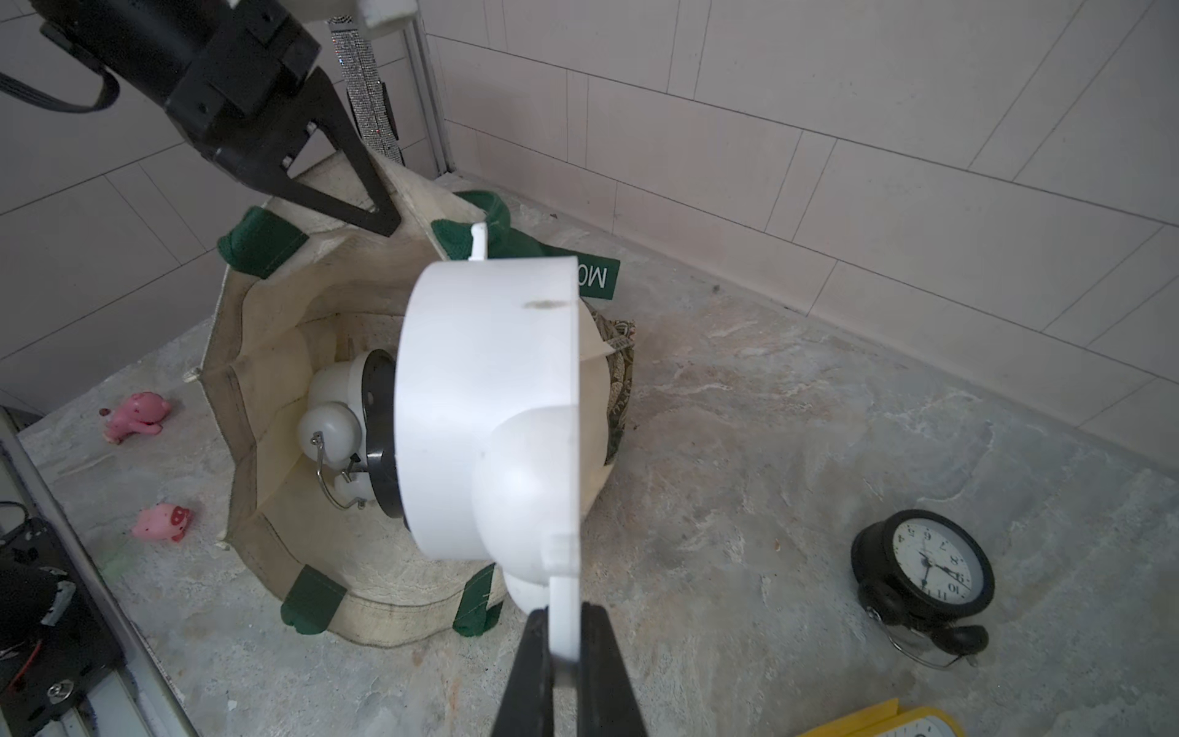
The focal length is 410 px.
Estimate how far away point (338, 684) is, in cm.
34.2
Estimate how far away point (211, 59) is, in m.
0.188
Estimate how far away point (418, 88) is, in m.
0.776
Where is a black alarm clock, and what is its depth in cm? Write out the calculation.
Position in the image: (923, 572)
Edge pixels: (903, 626), (955, 524)
Size in pixels = √((955 − 903)² + (626 − 524)²) = 114 px
True size ≈ 9.5 cm
Distance from the camera = focal length × true size / size in pixels = 410 × 9.5 / 114 = 34.2 cm
